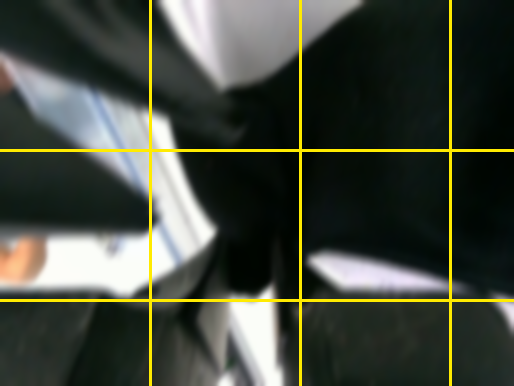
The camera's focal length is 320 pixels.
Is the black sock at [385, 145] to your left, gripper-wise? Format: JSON {"value": false}
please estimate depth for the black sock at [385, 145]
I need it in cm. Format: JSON {"value_cm": 9.1}
